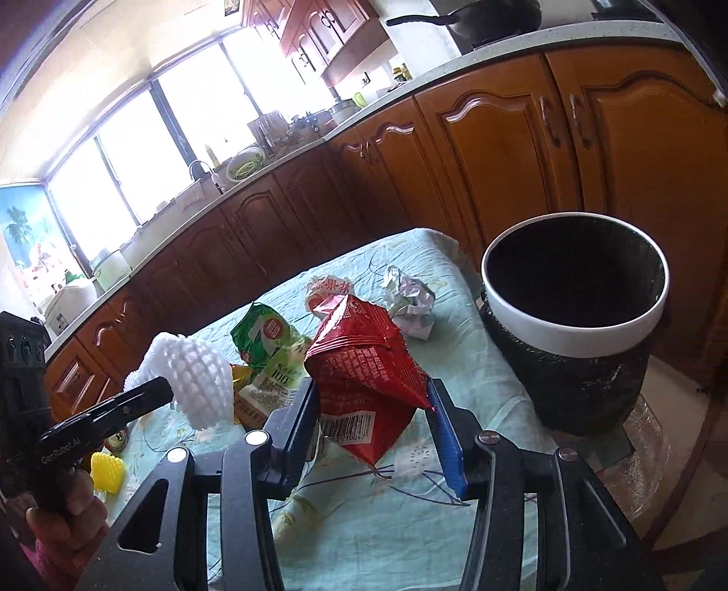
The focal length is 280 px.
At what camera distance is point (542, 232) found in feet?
0.926

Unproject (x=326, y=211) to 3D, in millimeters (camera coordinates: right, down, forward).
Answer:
(-252, -590, 1560)

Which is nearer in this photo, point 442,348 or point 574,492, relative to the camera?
point 574,492

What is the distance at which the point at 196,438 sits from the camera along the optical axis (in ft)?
0.944

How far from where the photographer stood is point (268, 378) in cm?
27.9

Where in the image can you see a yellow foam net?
(107, 470)

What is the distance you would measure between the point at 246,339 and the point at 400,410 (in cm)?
24.1

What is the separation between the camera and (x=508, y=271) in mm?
285

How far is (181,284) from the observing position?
1.357m

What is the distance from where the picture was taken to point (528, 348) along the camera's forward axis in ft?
0.650

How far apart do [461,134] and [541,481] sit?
792 mm

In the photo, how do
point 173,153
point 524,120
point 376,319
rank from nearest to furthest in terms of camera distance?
point 376,319, point 524,120, point 173,153

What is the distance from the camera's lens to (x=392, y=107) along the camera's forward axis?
756mm

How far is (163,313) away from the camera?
53.25 inches

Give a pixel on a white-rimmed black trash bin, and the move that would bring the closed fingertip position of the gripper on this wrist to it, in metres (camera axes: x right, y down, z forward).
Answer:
(578,318), offset (0.266, -0.028, 0.158)

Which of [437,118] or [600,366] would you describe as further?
[437,118]

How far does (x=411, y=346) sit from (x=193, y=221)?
1.521 metres

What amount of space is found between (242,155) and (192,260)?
836 mm

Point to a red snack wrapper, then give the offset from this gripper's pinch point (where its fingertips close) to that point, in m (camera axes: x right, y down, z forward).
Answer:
[364,368], offset (-0.003, -0.014, -0.016)

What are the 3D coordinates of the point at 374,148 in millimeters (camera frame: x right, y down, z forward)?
(18, -687, 1033)
